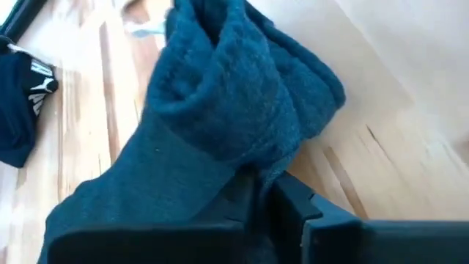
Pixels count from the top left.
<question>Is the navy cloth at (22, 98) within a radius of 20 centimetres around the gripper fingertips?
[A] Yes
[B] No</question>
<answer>[B]</answer>
